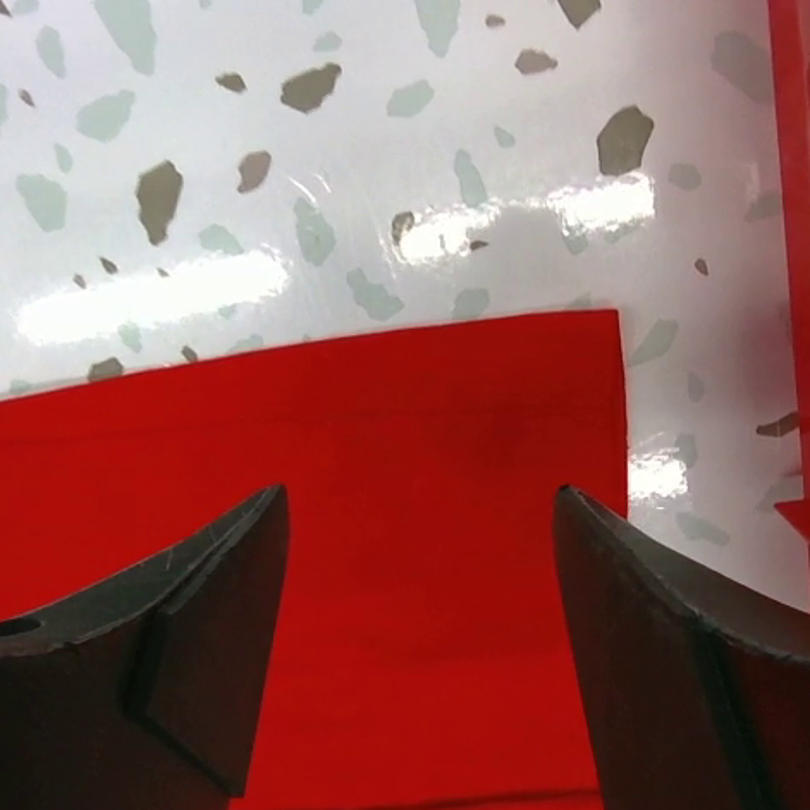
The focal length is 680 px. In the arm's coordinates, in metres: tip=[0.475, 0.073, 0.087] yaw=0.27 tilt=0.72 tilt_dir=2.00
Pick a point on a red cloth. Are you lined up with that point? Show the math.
Red cloth: at (420, 446)
Spot straight below the gripper: (450, 444)
Gap right in the image ≈ -0.009 m
Gap up in the image ≈ 0.000 m
Image right, in the arm's axes = (cos(yaw), sin(yaw)) = (cos(0.27), sin(0.27)) = (0.964, 0.267)
Image up, in the arm's axes = (-sin(yaw), cos(yaw)) = (-0.267, 0.964)
Move = gap right * image right + gap up * image up = -0.009 * (0.964, 0.267) + 0.000 * (-0.267, 0.964) = (-0.009, -0.002) m
Target = tip + move = (0.475, 0.073) + (-0.009, -0.002) = (0.466, 0.071) m
Length of the move = sqrt((-0.009)^2 + (-0.002)^2) = 0.009 m
Lined up (within 0.02 m)? 0.009 < 0.02, so yes
